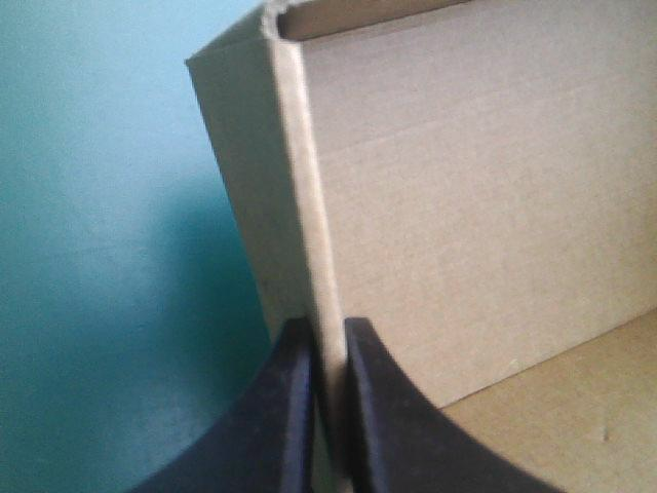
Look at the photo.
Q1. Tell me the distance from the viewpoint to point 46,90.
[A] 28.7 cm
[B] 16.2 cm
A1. [A] 28.7 cm

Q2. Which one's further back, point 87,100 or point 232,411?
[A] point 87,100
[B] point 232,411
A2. [A] point 87,100

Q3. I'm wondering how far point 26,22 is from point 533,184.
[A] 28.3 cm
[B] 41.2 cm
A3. [A] 28.3 cm

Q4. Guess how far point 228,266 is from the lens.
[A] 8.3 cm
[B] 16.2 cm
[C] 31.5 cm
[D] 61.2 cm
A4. [C] 31.5 cm

